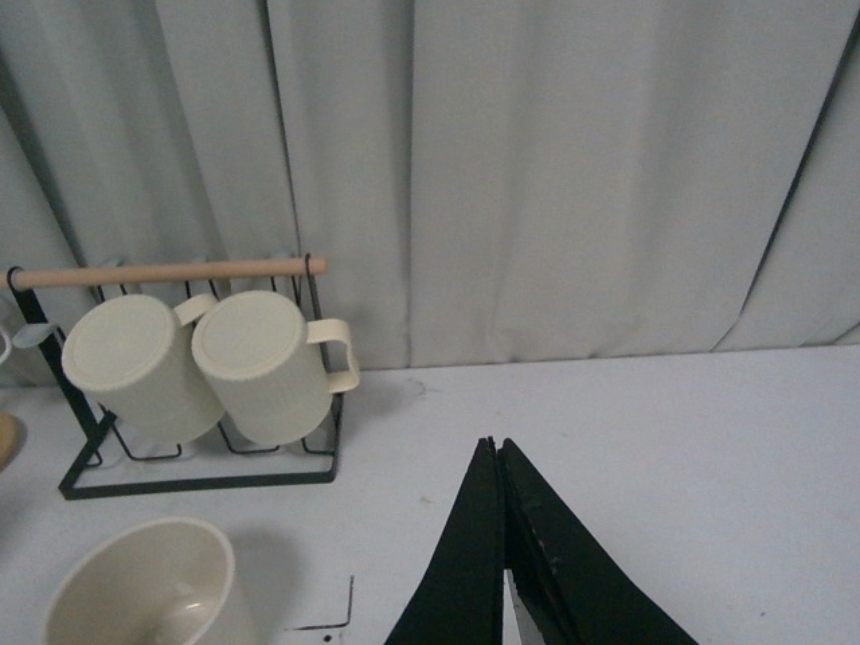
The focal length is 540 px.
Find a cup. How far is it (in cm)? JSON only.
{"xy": [141, 585], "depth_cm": 32.1}
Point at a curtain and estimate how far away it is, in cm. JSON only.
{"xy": [578, 176], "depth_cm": 44.1}
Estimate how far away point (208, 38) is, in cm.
35.2
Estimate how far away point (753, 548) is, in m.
0.391
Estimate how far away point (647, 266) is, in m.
0.503
